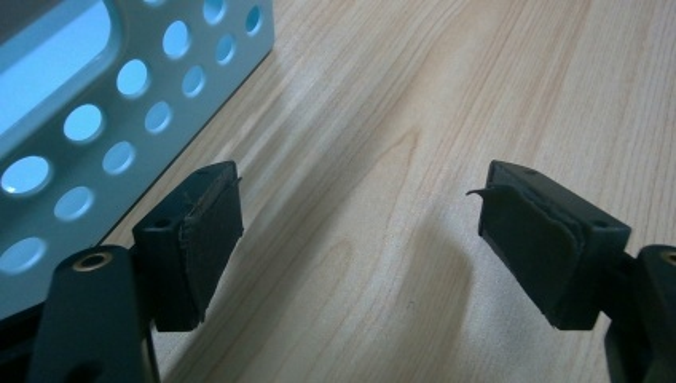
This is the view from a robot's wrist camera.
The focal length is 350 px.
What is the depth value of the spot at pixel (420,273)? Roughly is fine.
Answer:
Approx. 10 cm.
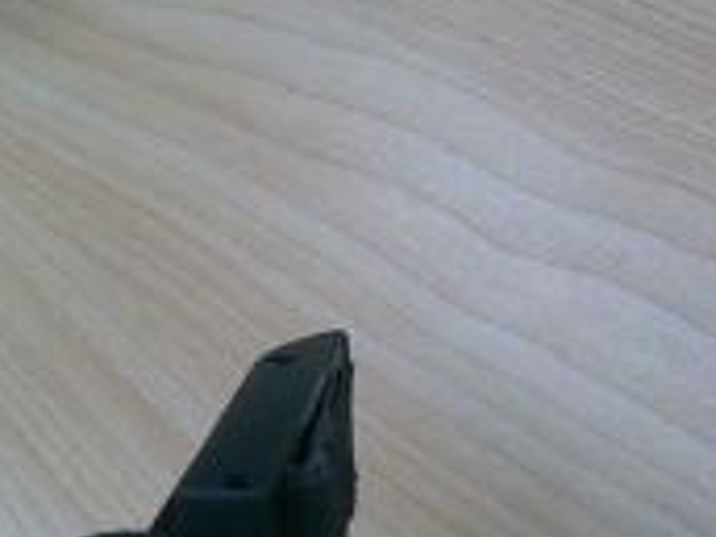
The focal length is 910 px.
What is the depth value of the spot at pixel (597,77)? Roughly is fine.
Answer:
Approx. 20 cm.
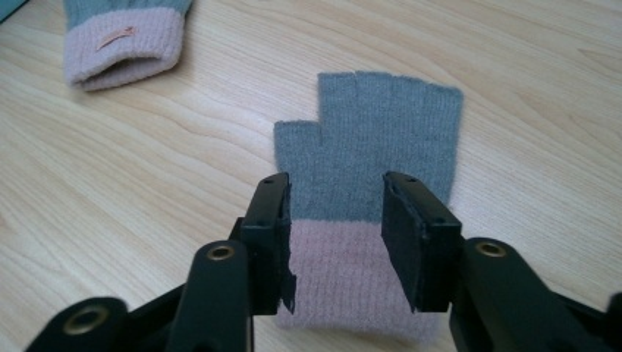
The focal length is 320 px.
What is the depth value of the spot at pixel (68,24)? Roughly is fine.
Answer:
Approx. 24 cm.
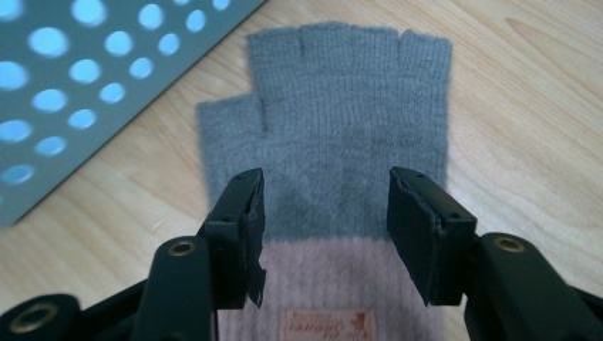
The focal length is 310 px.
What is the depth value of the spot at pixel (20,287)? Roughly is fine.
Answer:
Approx. 13 cm.
